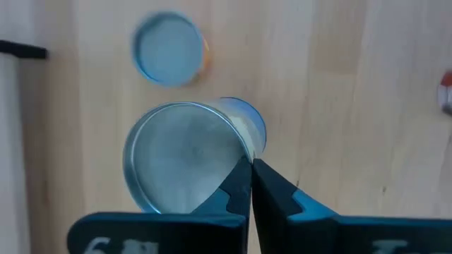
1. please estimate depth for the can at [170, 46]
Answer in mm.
199 millimeters, roughly.
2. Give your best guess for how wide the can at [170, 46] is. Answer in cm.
The can at [170, 46]: about 6.4 centimeters.
